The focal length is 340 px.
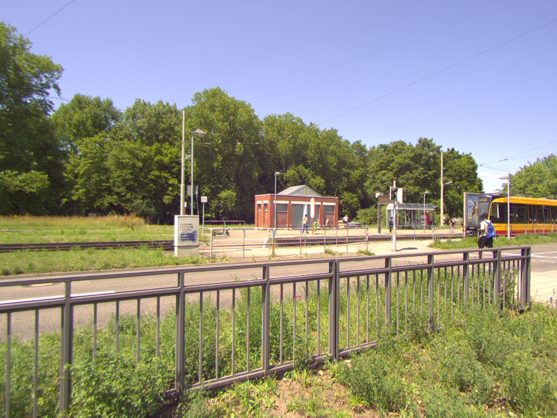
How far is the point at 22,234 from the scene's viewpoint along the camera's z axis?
55.8ft

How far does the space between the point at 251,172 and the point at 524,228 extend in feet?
133

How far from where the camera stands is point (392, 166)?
61.4 meters

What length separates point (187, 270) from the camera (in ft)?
32.6

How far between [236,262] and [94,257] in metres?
4.32

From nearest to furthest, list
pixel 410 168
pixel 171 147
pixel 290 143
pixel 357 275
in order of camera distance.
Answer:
pixel 357 275, pixel 171 147, pixel 410 168, pixel 290 143

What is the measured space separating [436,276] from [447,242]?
14.4 m

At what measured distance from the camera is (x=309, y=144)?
70.5m

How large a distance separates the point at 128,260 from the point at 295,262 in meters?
5.36

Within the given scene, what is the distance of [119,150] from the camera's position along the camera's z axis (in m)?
46.9

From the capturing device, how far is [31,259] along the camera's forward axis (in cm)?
925

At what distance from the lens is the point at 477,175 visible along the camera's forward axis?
7531 centimetres

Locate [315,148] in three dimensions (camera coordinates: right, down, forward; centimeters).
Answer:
(743, -1166, 6984)

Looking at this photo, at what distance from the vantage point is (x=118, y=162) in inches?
1941

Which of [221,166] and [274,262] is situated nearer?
[274,262]

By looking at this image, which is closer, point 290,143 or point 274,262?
point 274,262

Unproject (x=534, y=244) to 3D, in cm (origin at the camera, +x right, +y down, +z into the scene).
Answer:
(1509, 200, 2091)

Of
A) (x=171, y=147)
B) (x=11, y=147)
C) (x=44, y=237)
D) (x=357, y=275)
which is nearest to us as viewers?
(x=357, y=275)

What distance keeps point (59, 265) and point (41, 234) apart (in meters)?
10.8

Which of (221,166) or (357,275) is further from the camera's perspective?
(221,166)

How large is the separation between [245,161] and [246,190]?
509 cm

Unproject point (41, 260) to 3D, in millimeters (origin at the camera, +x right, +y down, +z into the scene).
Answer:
(-6535, 1351, 9216)

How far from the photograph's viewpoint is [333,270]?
9.95 m
